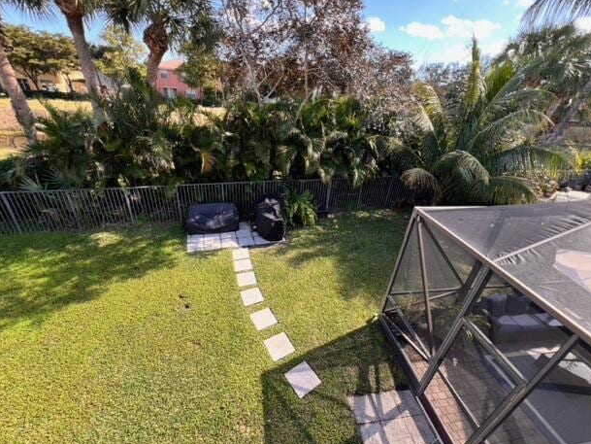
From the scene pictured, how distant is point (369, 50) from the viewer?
26.4 ft

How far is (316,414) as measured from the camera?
9.54 ft

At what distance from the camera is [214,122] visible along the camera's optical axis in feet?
22.0

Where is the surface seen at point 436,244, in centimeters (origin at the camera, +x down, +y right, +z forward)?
(25, 157, 292)

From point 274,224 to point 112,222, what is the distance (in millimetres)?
4128

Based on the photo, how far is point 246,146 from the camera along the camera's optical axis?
6894mm

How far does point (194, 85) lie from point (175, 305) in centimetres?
2391

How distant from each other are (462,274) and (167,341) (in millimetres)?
3840

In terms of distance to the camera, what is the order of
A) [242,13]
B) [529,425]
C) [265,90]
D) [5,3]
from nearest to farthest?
[529,425]
[5,3]
[242,13]
[265,90]

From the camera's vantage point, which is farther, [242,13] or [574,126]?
[574,126]

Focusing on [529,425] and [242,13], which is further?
[242,13]

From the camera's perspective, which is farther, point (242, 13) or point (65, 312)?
point (242, 13)

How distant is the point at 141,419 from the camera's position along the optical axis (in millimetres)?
2780

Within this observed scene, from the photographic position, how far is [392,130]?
7693 millimetres

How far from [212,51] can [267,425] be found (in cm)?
919

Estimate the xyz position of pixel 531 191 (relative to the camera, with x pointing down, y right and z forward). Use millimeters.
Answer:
(-685, 5387, 6019)

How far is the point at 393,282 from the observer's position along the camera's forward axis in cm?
379

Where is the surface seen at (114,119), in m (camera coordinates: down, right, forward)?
(-2.33, -4.13, 5.94)

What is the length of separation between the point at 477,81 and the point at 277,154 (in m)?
5.14

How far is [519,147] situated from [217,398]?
8.04 meters

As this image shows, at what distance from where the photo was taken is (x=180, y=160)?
21.8ft

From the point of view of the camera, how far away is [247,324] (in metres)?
3.98

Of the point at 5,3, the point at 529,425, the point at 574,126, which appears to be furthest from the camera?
the point at 574,126
